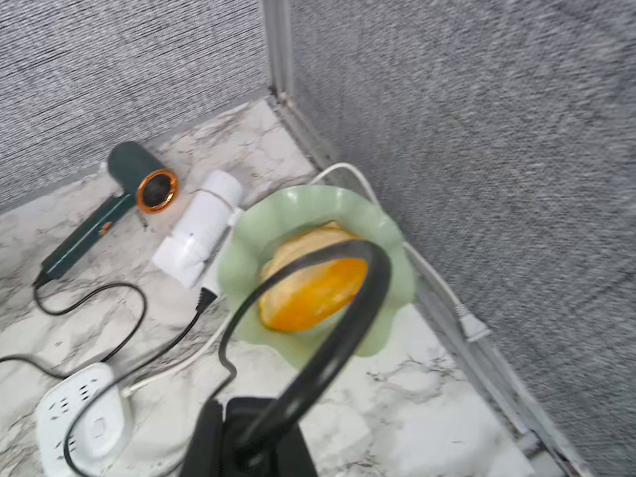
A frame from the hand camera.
hey which is further back, the black plug near 245,457 or the spot at 578,72 Answer: The spot at 578,72.
40 in — is the spot at 433,298 closer than that to the camera? (Y/N) Answer: Y.
Where along the depth axis is the spot at 545,262, counting from the camera? Answer: 14.6 in.
What is the distance between the camera and the spot at 213,18? Answer: 19.9 in.
what depth is the spot at 537,172 at Answer: 13.4 in.
distance camera the spot at 239,25 Answer: 20.9 in.
From the camera, how far is the spot at 382,292? Answer: 3.3 in.
